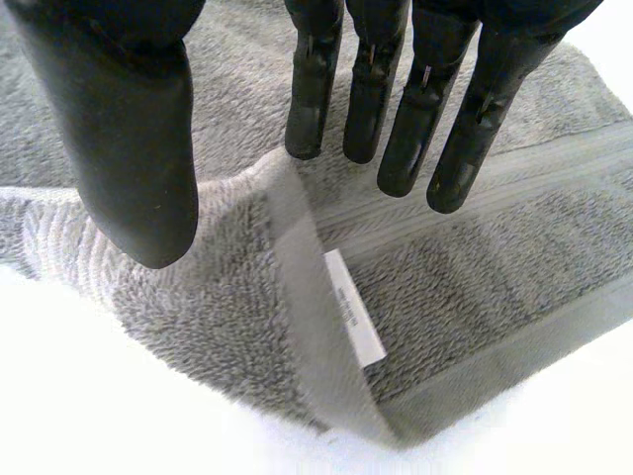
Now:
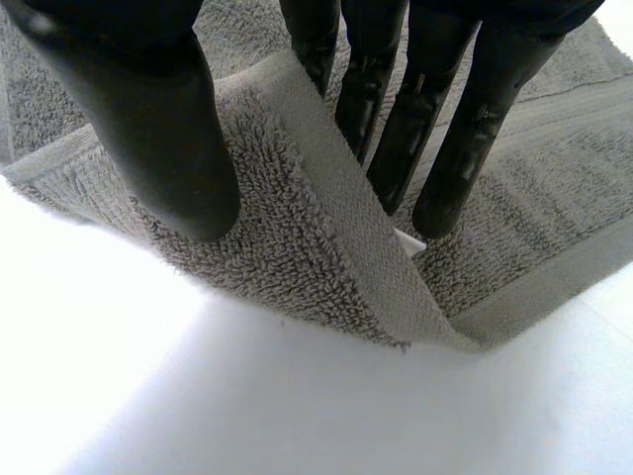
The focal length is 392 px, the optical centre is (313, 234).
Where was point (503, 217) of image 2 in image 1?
[444, 295]
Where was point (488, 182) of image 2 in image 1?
[432, 255]
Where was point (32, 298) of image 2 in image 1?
out of view
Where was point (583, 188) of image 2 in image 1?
[542, 260]
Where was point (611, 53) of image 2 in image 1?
[603, 96]
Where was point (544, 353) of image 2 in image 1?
[466, 453]
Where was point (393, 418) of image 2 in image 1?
out of view
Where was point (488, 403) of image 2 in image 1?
out of view
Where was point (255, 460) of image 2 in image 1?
out of view
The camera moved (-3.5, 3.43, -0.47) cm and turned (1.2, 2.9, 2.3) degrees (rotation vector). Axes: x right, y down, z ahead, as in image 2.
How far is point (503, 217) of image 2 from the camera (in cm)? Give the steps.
In image 1: (444, 295)
Lens distortion: small
Without the rotation = (444, 295) rotated by (-1.2, -2.9, -2.3) degrees = (425, 298)
Disparity in y = 298 - 217 = 81 px
Pixels from centre = 298 - 234 = 64 px
Depth = (focal length * move down - pixels from centre * move ahead) / disparity = (392 * 3.43 - 64 * (-0.47)) / 81 = (1344.56 - (-30.08)) / 81 = 1374.64 / 81 = 17.0 cm
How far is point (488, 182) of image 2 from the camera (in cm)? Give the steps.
In image 1: (432, 255)
Lens distortion: small
Without the rotation = (432, 255) rotated by (-1.2, -2.9, -2.3) degrees = (412, 259)
Disparity in y = 259 - 182 = 77 px
Pixels from centre = 259 - 234 = 25 px
Depth = (focal length * move down - pixels from centre * move ahead) / disparity = (392 * 3.43 - 25 * (-0.47)) / 77 = (1344.56 - (-11.75)) / 77 = 1356.31 / 77 = 17.6 cm
